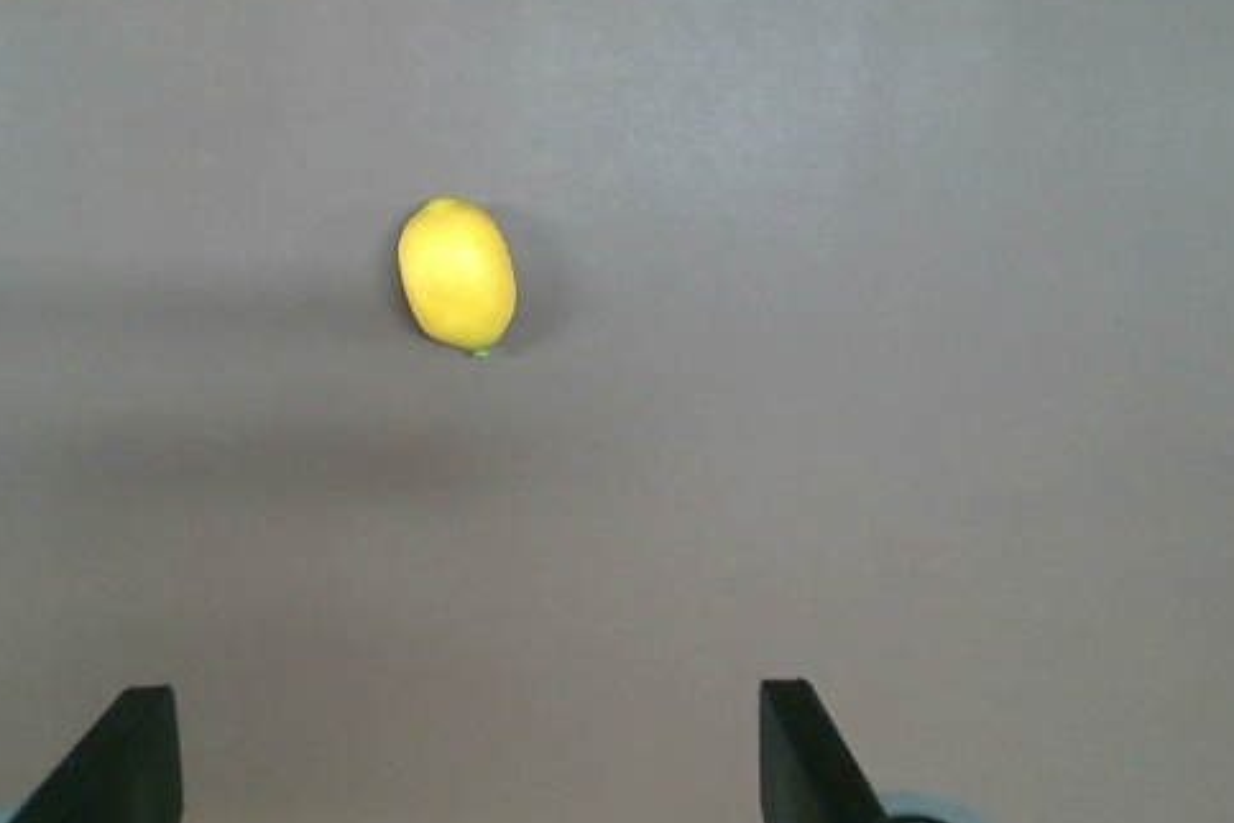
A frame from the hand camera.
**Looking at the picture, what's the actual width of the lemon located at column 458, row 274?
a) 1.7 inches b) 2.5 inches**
b) 2.5 inches

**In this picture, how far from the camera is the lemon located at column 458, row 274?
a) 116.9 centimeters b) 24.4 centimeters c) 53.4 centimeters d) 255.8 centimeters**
c) 53.4 centimeters

